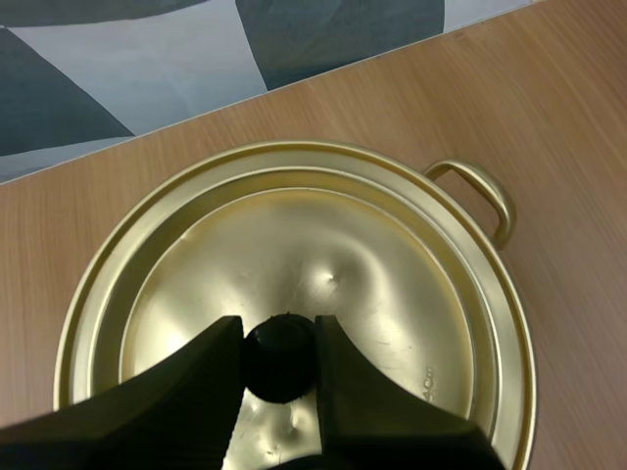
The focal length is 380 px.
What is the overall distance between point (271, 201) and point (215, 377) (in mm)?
85

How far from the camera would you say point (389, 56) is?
316mm

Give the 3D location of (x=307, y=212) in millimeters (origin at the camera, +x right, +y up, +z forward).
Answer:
(-6, 9, 161)

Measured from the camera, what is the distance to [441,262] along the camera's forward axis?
5.96 inches

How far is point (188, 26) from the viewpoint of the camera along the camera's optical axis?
0.265 metres

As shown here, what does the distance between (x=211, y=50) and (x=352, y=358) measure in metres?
0.276

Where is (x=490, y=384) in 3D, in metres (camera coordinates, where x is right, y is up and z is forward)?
(0.062, -0.055, 0.138)

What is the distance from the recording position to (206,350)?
9.3cm

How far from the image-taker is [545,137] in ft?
0.910

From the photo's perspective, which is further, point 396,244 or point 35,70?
point 35,70

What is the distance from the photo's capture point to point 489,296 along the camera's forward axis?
0.141m

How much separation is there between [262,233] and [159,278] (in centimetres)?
4.7

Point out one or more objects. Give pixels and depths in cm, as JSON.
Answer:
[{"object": "lid", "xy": [392, 284], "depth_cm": 15.2}]

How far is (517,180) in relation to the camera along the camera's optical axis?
26.9cm

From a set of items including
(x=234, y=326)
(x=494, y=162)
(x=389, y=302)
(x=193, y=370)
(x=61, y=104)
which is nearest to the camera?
(x=193, y=370)

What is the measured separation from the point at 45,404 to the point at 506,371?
0.941 feet

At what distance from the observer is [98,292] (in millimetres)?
149

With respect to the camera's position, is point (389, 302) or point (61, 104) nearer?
point (389, 302)
